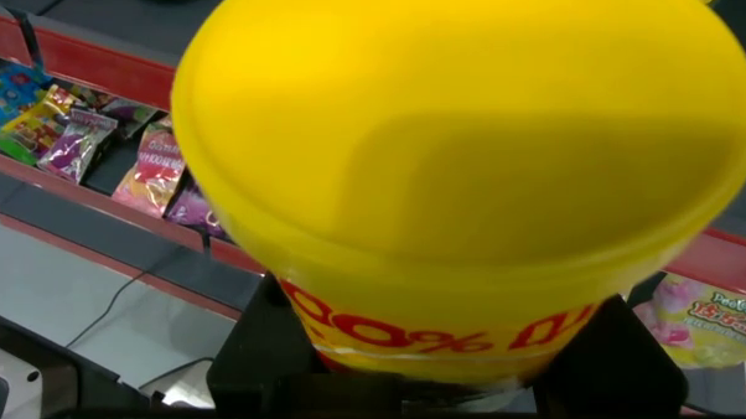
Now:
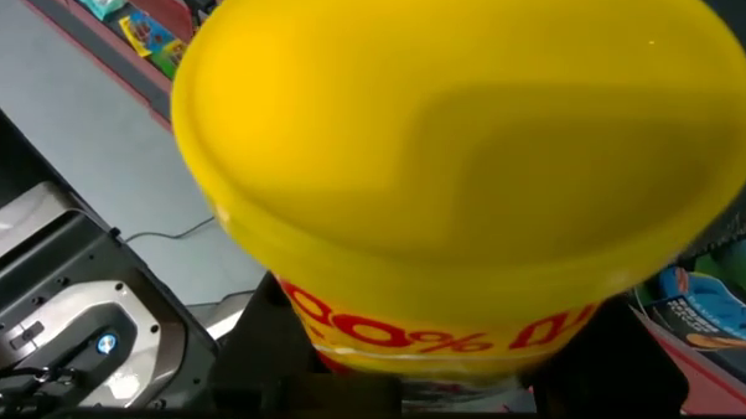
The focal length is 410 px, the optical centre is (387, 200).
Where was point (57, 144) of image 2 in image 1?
out of view
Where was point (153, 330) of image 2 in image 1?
[31, 378]
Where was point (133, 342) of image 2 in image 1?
[4, 402]
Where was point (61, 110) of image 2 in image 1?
out of view
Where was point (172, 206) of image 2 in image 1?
[49, 317]
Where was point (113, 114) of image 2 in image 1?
out of view
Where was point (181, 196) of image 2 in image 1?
[59, 302]
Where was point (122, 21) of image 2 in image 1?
out of view
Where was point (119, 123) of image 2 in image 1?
out of view
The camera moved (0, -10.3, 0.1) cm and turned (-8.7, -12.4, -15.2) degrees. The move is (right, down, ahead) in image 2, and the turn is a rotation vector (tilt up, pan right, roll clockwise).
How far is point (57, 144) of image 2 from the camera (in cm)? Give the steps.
Match in image 1: out of view, so can't triangulate
Depth ≈ 143.3 cm
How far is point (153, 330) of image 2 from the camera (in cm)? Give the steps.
Match in image 1: (31, 378)
Lens distortion: small
With the camera's turn undone = (31, 378) rotated by (8.7, 12.4, 15.2) degrees = (152, 219)
Shift in y = 219 − 330 = -111 px
Pixels from centre = 219 − 200 = 19 px
Depth = (focal length × move down − pixels from centre × move ahead) / shift = (410 × (-10.3) − 19 × 0.1) / (-111) = (-4223 − 1.9) / (-111) = -4224.9 / (-111) = 38.1 cm
